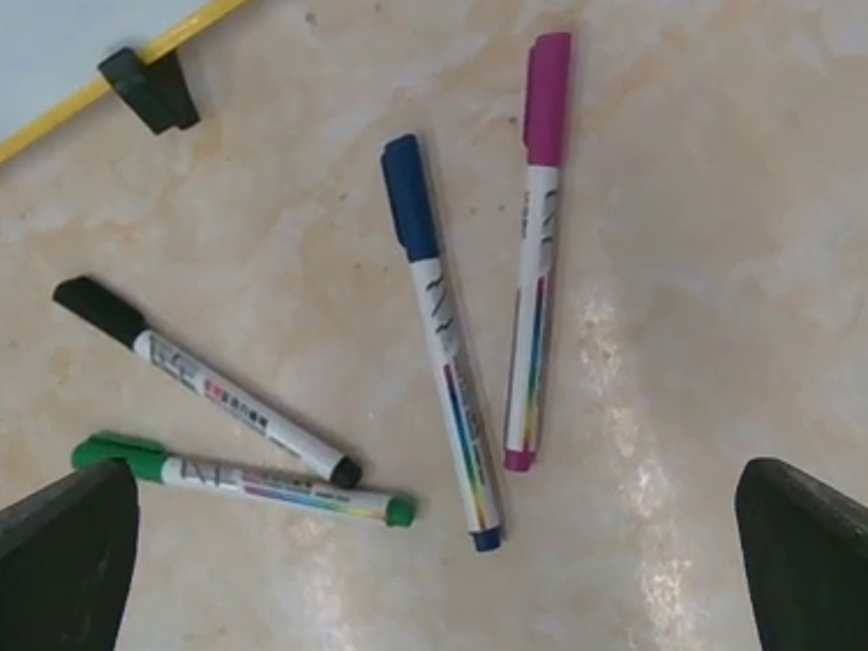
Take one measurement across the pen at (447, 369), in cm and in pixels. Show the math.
Physical size ≈ 14.1 cm
Edges: (396, 139), (488, 549)
Apparent size = √((488 - 396)² + (549 - 139)²) = 420 px
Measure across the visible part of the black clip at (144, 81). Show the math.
Physical size ≈ 2.8 cm
Edges: (134, 52), (163, 132)
Apparent size = √((163 - 134)² + (132 - 52)²) = 85 px
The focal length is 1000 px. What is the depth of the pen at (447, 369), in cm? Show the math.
Depth = focal length × physical size / apparent size = 1000 × 14.1 / 420 = 33.6 cm
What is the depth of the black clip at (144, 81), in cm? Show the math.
Depth = focal length × physical size / apparent size = 1000 × 2.8 / 85 = 32.9 cm
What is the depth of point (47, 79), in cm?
35.0
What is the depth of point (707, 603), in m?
0.322
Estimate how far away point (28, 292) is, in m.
0.402
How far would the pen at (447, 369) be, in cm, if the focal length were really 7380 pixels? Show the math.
Depth = focal length × physical size / apparent size = 7380 × 14.1 / 420 = 247.8 cm
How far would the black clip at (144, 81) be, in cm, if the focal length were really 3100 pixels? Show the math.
Depth = focal length × physical size / apparent size = 3100 × 2.8 / 85 = 102.1 cm
